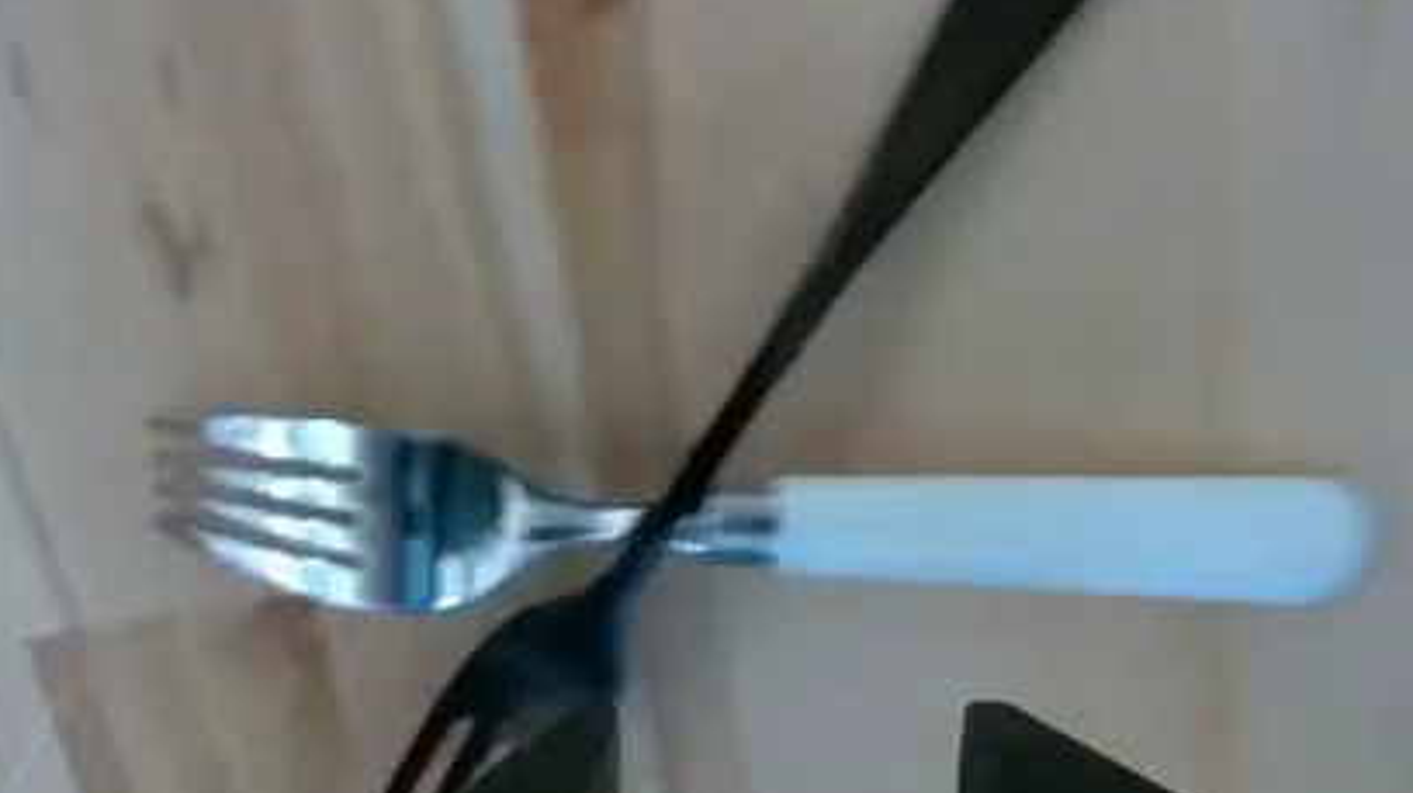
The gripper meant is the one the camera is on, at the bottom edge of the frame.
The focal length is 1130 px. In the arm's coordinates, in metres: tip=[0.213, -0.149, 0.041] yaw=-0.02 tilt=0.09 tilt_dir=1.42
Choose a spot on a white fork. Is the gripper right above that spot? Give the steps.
White fork: pixel (767, 528)
Spot straight below the gripper: (770, 601)
Offset right in the image ≈ -0.002 m
Offset up in the image ≈ 0.013 m
Image right, in the arm's axes = (cos(yaw), sin(yaw)) = (cos(-0.02), sin(-0.02)) = (1.000, -0.020)
Image up, in the arm's axes = (-sin(yaw), cos(yaw)) = (0.020, 1.000)
Move = offset right * image right + offset up * image up = -0.002 * (1.000, -0.020) + 0.013 * (0.020, 1.000) = (-0.002, 0.013) m
Goal = tip + move = (0.213, -0.149) + (-0.002, 0.013) = (0.211, -0.136) m
Length of the move = sqrt((-0.002)^2 + 0.013^2) = 0.013 m
Lined up (within 0.02 m)? 0.013 < 0.02, so yes
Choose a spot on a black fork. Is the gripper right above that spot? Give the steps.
Black fork: pixel (895, 174)
Spot straight below the gripper: (770, 601)
Offset right in the image ≈ 0.015 m
Offset up in the image ≈ 0.058 m
Image right, in the arm's axes = (cos(yaw), sin(yaw)) = (cos(-0.02), sin(-0.02)) = (1.000, -0.020)
Image up, in the arm's axes = (-sin(yaw), cos(yaw)) = (0.020, 1.000)
Move = offset right * image right + offset up * image up = 0.015 * (1.000, -0.020) + 0.058 * (0.020, 1.000) = (0.016, 0.058) m
Goal = tip + move = (0.213, -0.149) + (0.016, 0.058) = (0.229, -0.091) m
Length of the move = sqrt(0.016^2 + 0.058^2) = 0.060 m
Lined up (within 0.02 m)? 0.060 >= 0.02, so no
